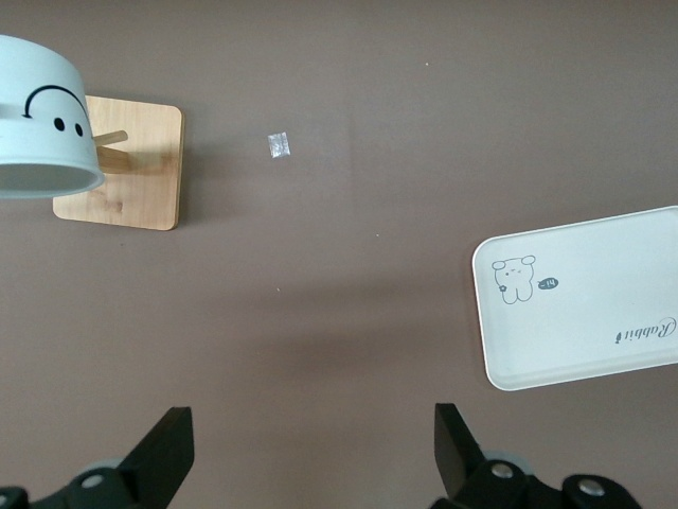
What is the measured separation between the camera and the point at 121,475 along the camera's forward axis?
110mm

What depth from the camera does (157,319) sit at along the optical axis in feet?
1.859

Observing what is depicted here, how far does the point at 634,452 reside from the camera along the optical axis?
0.592m

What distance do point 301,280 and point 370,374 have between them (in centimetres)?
16.5

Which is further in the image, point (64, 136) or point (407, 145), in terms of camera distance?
point (407, 145)

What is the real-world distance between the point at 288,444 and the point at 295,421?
0.037 metres

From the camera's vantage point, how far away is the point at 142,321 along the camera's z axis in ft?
1.860

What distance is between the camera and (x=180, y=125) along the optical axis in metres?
0.525

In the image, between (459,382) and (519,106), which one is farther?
(459,382)

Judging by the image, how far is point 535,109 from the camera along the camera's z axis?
53.3 cm

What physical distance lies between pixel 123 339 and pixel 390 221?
0.405m

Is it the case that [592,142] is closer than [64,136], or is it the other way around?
[64,136]

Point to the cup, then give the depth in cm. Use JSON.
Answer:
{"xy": [37, 118], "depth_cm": 26.5}

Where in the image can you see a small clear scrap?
(278, 144)

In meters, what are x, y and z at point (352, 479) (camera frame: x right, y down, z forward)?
(0.014, 0.323, 0.598)

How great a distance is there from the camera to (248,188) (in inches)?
21.45

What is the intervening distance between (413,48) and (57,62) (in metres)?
0.399

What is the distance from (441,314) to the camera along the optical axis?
56.6cm

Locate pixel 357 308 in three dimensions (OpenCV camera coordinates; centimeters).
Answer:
(2.1, 6.7, 56.5)
